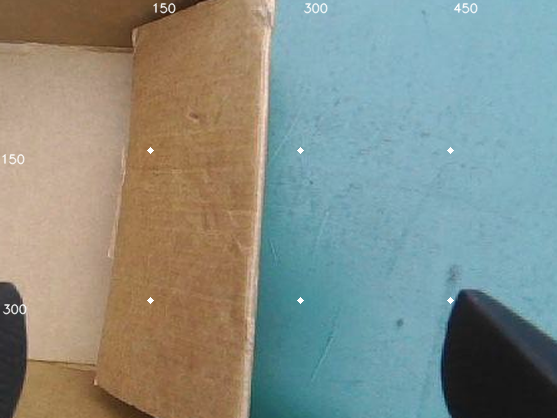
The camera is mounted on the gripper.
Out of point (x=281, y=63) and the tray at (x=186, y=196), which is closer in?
The tray at (x=186, y=196) is closest.
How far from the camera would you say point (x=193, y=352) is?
24.4 cm, roughly.
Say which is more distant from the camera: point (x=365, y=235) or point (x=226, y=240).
Point (x=365, y=235) sits farther back.
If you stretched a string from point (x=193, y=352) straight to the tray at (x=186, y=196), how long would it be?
Around 6.7 cm, point to point.
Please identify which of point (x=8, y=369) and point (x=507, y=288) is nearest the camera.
Point (x=8, y=369).
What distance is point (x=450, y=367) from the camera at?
Approximately 12.4 cm.
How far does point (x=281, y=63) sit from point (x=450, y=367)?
Around 25.3 cm, point to point.
